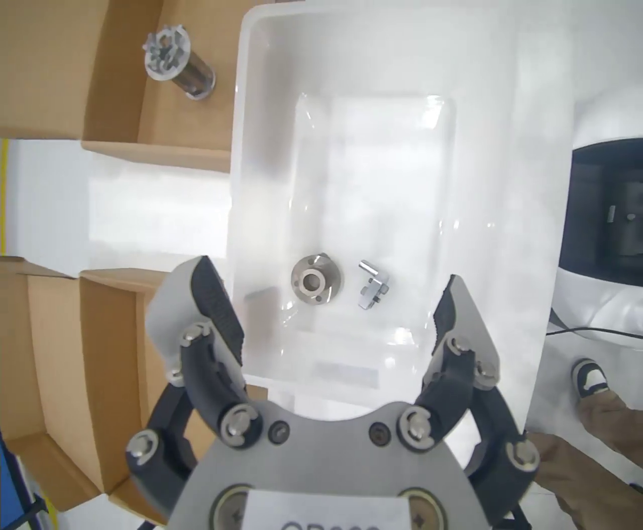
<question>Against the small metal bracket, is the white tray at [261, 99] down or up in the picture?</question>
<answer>Up</answer>
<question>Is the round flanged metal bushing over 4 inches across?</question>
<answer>No</answer>
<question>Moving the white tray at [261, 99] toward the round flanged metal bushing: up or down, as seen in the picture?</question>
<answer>Down</answer>
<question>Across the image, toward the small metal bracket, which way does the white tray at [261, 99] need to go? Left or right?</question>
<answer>Right</answer>
